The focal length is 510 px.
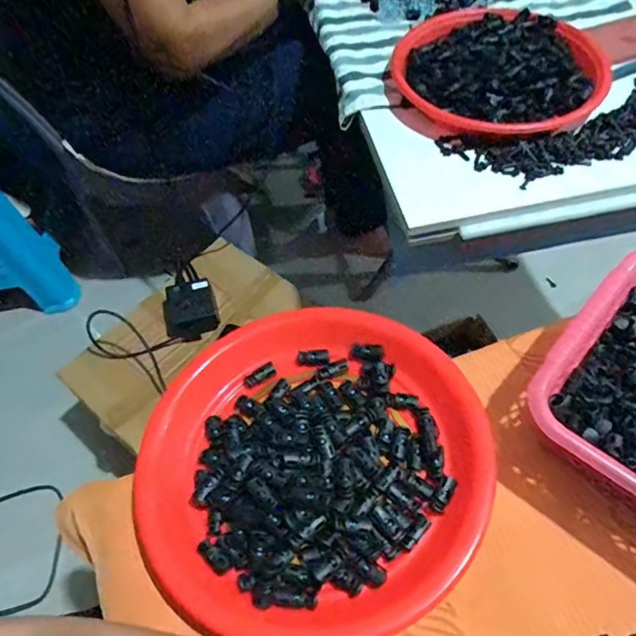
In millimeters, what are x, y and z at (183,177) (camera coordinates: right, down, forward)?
(-243, -252, 952)

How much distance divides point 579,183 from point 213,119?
0.589 m

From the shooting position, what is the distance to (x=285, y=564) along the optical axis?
1.100ft

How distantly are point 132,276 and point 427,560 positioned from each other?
1.025 meters

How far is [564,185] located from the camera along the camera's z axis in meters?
0.546

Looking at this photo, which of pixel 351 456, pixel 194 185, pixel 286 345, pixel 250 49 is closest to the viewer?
pixel 351 456

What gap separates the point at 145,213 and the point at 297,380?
28.99 inches

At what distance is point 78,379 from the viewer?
836 millimetres

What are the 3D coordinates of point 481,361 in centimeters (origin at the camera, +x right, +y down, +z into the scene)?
(14.9, 4.0, 45.4)

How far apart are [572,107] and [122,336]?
0.720 metres

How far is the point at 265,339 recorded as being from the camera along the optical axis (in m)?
0.445

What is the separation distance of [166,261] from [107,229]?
0.144 metres

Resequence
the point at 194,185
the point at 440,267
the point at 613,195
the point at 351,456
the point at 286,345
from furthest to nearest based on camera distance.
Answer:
the point at 440,267
the point at 194,185
the point at 613,195
the point at 286,345
the point at 351,456

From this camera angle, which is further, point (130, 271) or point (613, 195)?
point (130, 271)

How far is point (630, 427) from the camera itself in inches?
13.54

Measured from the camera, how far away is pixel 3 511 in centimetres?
108.5

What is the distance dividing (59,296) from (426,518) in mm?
1047

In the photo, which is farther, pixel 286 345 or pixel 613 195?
pixel 613 195

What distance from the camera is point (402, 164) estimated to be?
59.8 cm

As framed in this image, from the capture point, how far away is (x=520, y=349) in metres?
0.456

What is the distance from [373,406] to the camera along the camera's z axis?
40.4 centimetres

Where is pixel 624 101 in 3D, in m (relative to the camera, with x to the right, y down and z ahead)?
(0.371, -0.260, 0.610)

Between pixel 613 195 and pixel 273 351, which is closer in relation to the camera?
pixel 273 351
